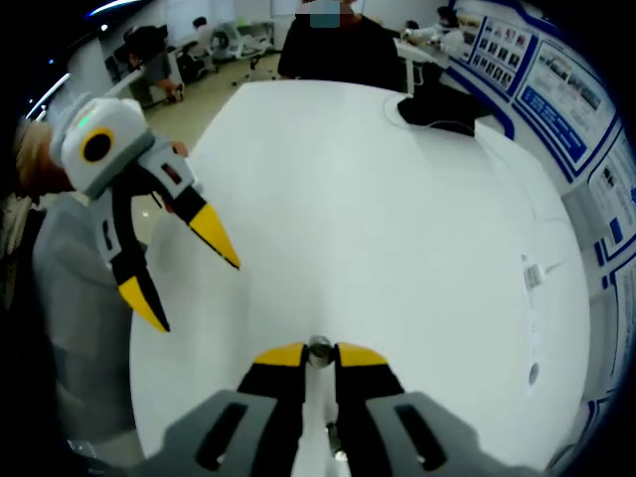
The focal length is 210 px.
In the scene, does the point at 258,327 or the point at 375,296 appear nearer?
the point at 258,327

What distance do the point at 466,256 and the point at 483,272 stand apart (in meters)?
0.04

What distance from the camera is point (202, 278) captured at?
0.652 feet

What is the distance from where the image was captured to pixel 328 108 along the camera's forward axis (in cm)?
35.4

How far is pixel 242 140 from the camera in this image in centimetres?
29.7

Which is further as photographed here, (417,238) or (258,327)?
(417,238)

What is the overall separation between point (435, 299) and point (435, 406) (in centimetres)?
18.5

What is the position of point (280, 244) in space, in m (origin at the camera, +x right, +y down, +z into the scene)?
(-0.044, 0.000, 0.222)

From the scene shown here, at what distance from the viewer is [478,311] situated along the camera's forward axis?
20.0 centimetres

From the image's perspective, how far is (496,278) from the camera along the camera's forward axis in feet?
0.72

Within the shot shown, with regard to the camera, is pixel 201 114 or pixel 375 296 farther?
pixel 201 114

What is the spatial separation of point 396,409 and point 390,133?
39.5 cm

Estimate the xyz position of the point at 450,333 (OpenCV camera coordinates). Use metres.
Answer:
(0.146, 0.100, 0.188)

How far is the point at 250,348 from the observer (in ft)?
0.57

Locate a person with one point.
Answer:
[333,45]

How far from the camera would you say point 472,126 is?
14.50 inches

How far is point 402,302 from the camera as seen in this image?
20.3 centimetres

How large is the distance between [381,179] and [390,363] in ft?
0.76
